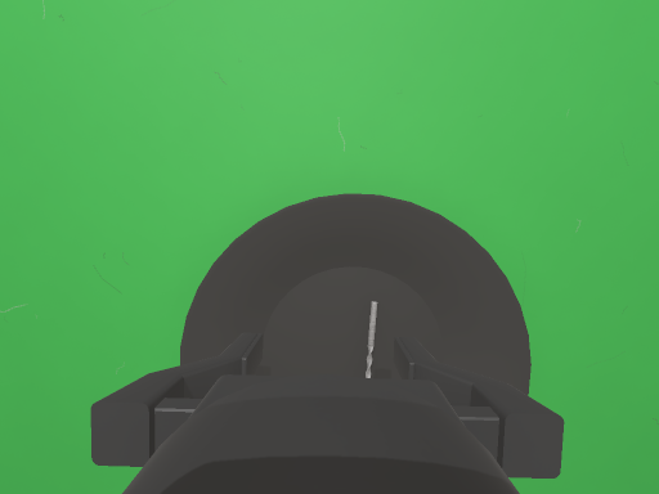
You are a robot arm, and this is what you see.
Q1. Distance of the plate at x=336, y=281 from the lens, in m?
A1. ~0.199 metres

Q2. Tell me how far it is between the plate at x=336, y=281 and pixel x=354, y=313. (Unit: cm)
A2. ~2.5 centimetres

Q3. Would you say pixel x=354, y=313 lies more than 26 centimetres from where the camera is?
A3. No

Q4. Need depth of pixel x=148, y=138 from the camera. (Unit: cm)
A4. ~19.9 centimetres

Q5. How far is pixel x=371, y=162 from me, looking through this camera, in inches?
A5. ~7.8 inches

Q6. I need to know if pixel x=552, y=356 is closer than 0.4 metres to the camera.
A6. Yes

